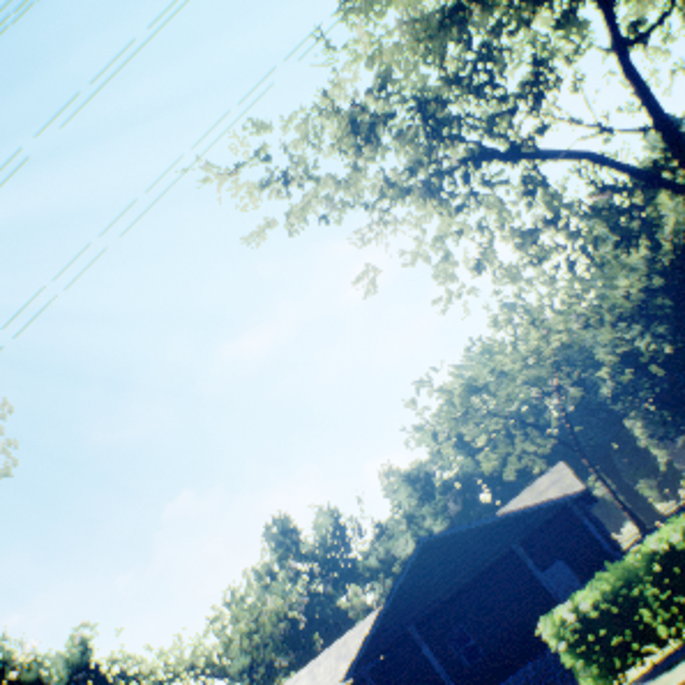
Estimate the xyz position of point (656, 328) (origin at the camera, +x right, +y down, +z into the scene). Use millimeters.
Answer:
(22628, -866, 53318)

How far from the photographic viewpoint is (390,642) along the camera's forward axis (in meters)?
27.1

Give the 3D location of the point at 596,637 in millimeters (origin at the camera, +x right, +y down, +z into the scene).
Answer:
(5885, 6885, 16807)

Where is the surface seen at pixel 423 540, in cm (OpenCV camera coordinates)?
(299, 741, 2702)

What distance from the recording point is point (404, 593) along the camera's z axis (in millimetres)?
27324

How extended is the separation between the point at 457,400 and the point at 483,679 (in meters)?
42.0

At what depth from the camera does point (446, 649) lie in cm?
3108

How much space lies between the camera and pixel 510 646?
3023 centimetres

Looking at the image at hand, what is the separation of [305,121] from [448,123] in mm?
4259

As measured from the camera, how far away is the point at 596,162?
76.2 feet

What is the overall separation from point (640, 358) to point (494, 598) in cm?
3127

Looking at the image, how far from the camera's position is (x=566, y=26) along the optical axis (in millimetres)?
22622

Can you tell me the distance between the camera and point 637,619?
16.7 m

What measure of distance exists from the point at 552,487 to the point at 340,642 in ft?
44.8

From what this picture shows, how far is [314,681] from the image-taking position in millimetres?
34607

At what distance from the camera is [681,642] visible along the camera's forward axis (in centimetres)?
1706
